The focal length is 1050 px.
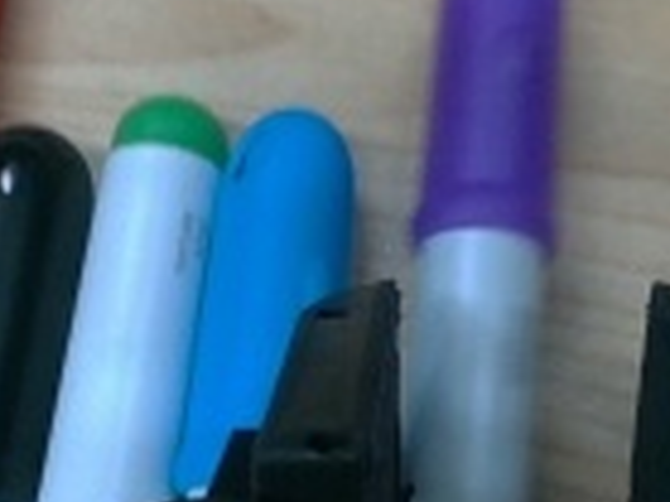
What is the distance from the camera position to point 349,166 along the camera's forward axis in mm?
127

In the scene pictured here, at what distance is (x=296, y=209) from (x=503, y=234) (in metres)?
0.02

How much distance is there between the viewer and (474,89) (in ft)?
0.41

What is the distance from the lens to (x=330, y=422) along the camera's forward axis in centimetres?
7.5

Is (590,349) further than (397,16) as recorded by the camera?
No

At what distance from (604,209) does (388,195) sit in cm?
2.8

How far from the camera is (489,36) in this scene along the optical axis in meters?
0.13

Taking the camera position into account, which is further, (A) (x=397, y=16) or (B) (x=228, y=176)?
(A) (x=397, y=16)

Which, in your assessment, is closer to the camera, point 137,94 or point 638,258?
point 638,258

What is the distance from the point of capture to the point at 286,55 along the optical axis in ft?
0.49

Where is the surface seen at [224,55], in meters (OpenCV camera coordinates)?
(-0.015, -0.027, 0.150)

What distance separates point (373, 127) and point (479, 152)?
22 millimetres

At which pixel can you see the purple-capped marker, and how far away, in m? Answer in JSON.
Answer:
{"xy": [494, 60], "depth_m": 0.123}

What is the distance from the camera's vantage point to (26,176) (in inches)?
5.09

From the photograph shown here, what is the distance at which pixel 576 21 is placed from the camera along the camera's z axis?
0.14m

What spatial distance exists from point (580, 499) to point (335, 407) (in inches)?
2.09

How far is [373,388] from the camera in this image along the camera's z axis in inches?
3.16

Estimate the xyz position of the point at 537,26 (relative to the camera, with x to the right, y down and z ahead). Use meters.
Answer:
(0.026, -0.028, 0.133)
